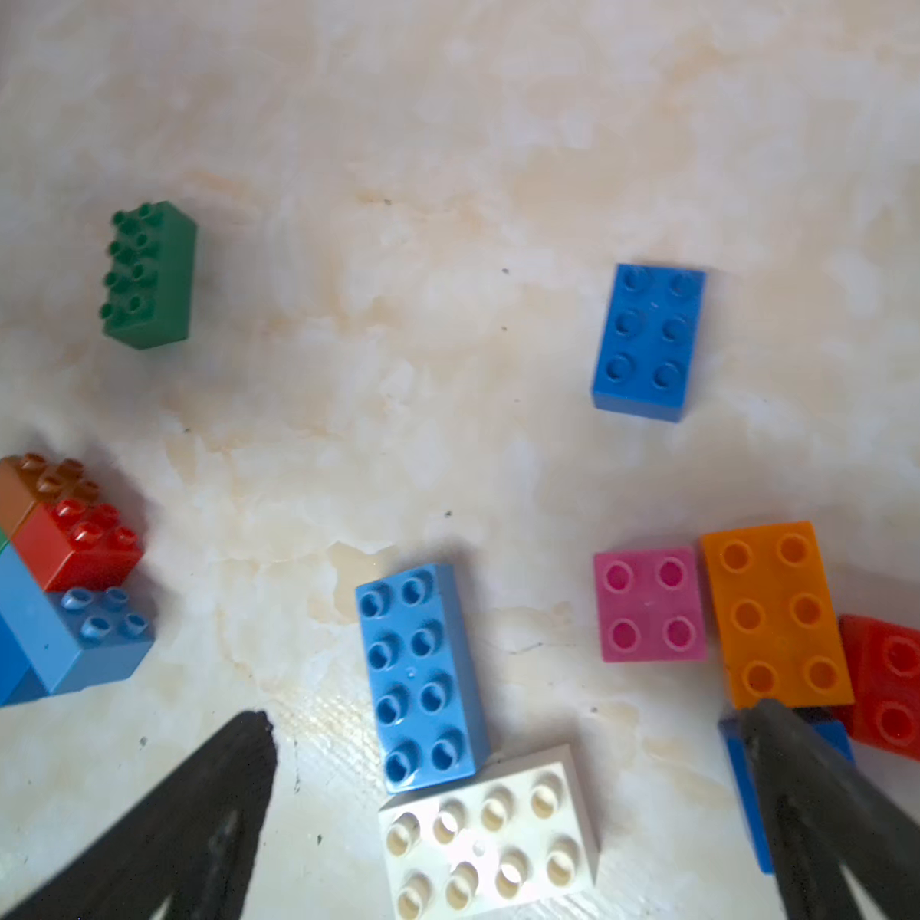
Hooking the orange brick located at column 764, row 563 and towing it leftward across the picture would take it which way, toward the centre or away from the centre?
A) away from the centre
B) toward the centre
B)

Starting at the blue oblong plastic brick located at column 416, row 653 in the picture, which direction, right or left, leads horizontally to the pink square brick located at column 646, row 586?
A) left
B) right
B)

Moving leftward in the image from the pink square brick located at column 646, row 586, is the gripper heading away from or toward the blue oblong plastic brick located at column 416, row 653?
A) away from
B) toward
B)

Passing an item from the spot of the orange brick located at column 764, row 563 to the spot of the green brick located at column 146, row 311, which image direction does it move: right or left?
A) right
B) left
B)

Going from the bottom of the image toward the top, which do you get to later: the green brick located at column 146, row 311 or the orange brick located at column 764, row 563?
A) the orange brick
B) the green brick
B)

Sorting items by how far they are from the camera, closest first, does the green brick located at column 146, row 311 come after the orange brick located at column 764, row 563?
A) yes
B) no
A)

